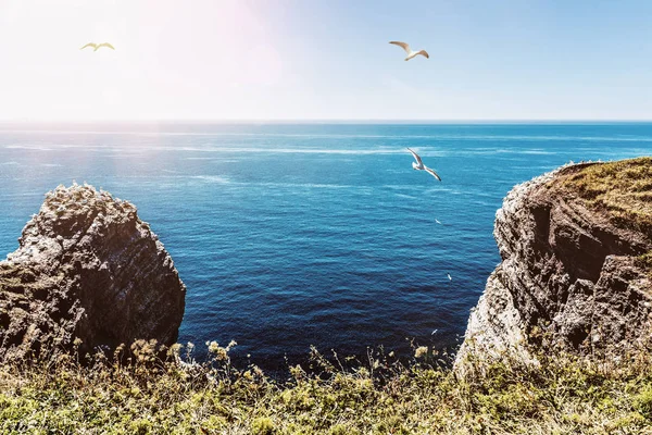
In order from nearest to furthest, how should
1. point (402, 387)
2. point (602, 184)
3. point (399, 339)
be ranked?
1. point (402, 387)
2. point (602, 184)
3. point (399, 339)

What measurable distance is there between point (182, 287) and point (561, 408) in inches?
1325

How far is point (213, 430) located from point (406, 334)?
33442mm

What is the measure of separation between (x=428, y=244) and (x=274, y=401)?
182 ft

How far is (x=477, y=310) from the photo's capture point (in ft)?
105

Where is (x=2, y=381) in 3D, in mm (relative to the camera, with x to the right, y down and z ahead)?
(-9723, 4919, 10914)

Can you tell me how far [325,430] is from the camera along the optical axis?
348 inches

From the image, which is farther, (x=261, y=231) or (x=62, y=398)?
(x=261, y=231)

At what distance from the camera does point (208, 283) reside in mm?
49406

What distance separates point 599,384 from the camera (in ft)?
32.3

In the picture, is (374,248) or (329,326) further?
(374,248)

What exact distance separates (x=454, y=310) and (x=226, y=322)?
26502mm

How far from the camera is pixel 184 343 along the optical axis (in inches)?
1505

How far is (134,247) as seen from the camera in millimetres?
31109

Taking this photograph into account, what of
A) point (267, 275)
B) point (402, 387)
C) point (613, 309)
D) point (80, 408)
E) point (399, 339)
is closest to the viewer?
point (80, 408)

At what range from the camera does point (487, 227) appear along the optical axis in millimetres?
69312

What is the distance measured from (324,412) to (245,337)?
3100 cm

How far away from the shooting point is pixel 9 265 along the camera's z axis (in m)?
22.1

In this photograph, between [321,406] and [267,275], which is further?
[267,275]

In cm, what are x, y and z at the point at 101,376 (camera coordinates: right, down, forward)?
(-682, 484, 1103)

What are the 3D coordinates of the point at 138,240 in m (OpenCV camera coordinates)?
(-16.38, 2.04, 31.70)

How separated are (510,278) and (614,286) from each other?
9709 mm

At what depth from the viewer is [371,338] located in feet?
125
